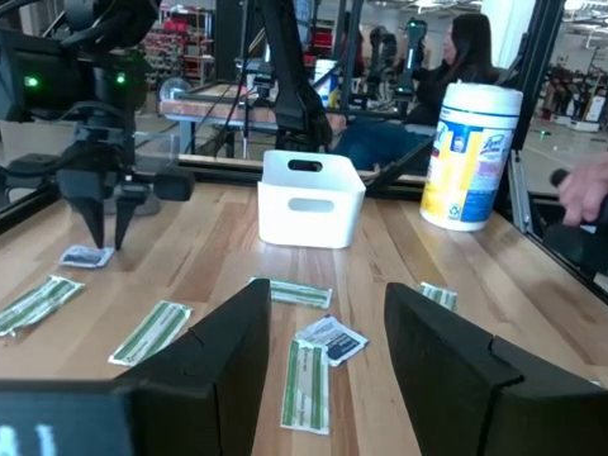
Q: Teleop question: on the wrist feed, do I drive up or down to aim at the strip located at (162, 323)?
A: down
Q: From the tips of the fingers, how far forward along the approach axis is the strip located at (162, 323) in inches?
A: 8.9 inches
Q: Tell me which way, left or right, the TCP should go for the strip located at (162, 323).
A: left
